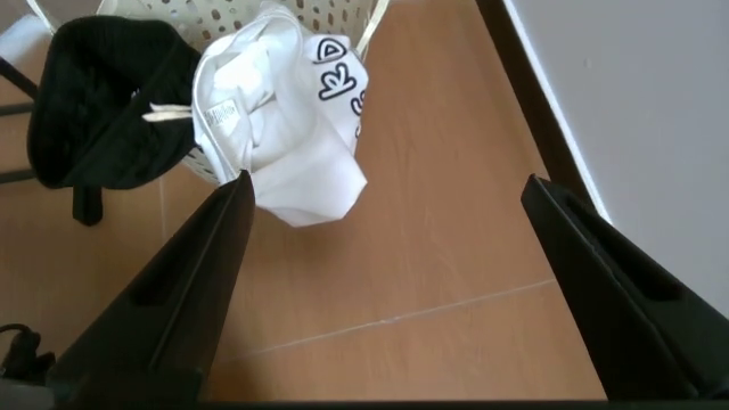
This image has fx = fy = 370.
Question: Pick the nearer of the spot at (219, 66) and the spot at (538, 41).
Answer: The spot at (219, 66)

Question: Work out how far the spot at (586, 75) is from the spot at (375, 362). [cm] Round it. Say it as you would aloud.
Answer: Sixty-five centimetres

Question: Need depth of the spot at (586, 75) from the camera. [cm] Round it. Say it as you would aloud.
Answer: Sixty-seven centimetres

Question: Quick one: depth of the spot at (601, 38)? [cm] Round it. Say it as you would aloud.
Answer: Sixty-two centimetres

